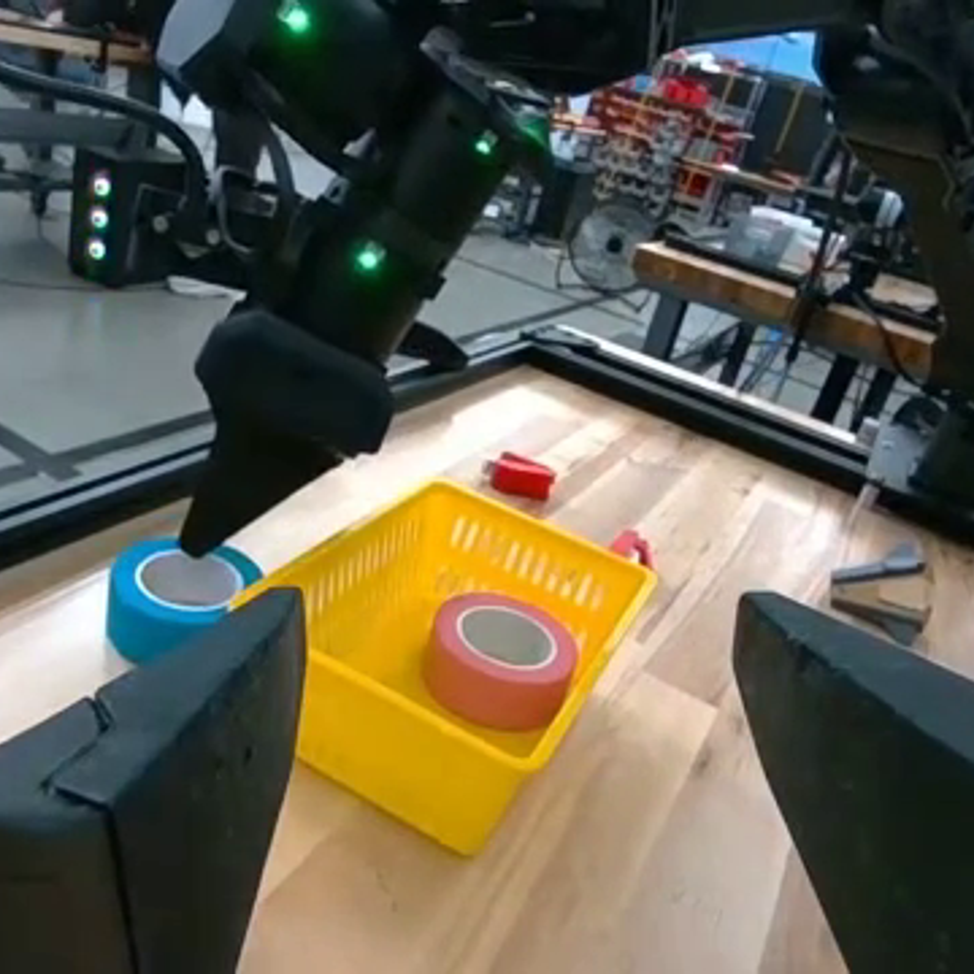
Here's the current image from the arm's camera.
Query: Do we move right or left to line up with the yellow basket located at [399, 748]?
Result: Left.
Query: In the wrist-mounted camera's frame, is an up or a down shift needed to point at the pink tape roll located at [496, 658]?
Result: Down.
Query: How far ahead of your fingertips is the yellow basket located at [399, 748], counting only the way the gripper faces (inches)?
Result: 5.1 inches.
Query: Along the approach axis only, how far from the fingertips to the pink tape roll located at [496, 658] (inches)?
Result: 8.6 inches.
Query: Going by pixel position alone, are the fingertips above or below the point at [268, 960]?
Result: Above.
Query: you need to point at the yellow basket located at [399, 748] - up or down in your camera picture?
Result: Down.
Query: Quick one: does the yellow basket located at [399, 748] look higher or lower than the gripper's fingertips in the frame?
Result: Lower.
